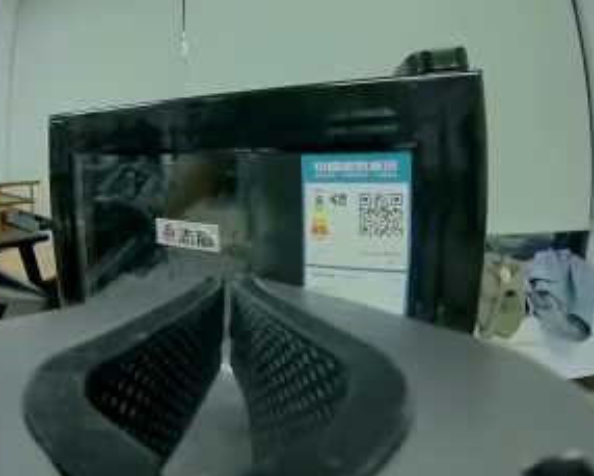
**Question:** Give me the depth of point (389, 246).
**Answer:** 19.9 cm

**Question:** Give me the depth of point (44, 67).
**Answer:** 149.1 cm

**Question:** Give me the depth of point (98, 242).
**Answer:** 27.0 cm

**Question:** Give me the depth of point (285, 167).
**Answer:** 19.9 cm

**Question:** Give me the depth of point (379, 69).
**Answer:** 108.7 cm

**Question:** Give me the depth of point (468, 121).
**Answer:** 16.3 cm

